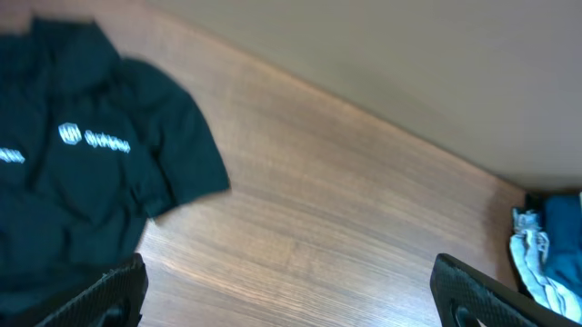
* **the spot at x=158, y=176 distance to camera:** 393mm
* **the spot at x=393, y=255 distance to camera:** 490mm
* **the spot at x=510, y=146 distance to camera:** 527mm
* **the spot at x=79, y=118 distance to camera:** 411mm
* **the spot at x=265, y=121 distance to camera:** 501mm
* **the spot at x=41, y=36 distance to camera:** 422mm
